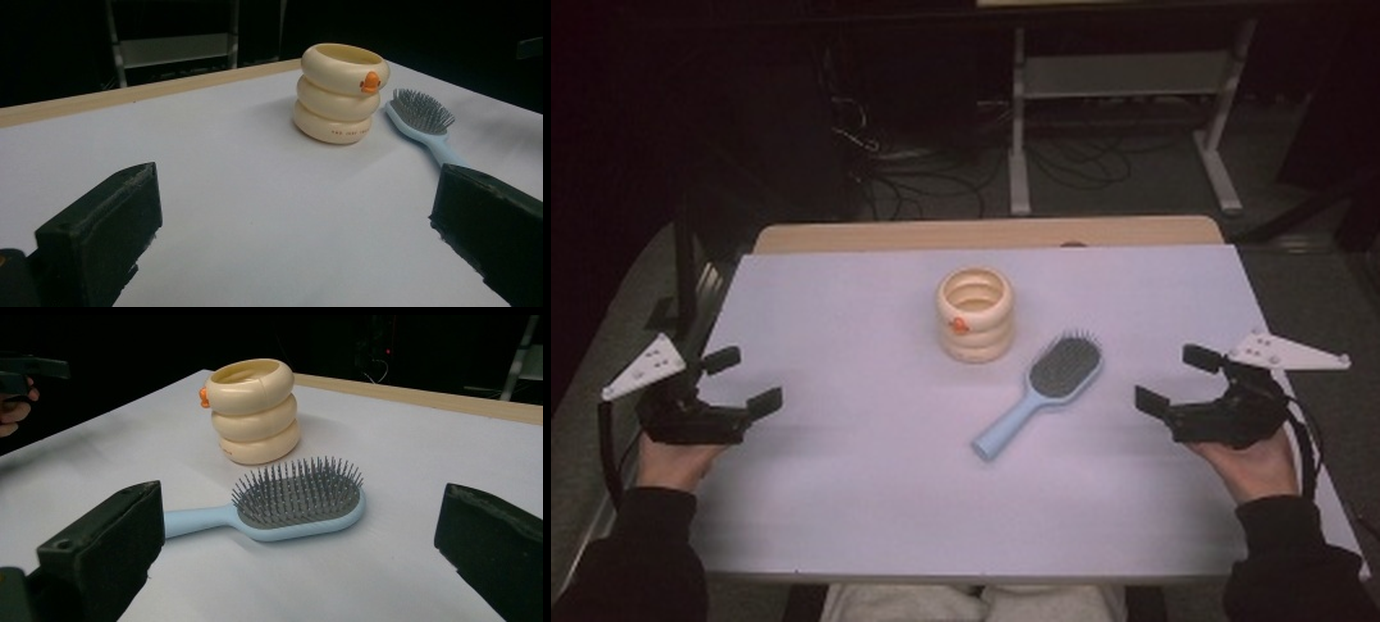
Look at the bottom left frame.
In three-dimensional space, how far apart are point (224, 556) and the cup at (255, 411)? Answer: ~14.5 centimetres.
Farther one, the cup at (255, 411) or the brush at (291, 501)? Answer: The cup.
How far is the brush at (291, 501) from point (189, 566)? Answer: ~10.3 centimetres.
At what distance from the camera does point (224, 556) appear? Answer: ~23.6 centimetres.
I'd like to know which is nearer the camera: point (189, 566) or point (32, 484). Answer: Point (189, 566).
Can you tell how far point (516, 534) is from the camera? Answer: ~6.0 centimetres.
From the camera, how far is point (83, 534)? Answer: ~5.9 centimetres.
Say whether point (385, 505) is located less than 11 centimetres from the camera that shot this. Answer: No.
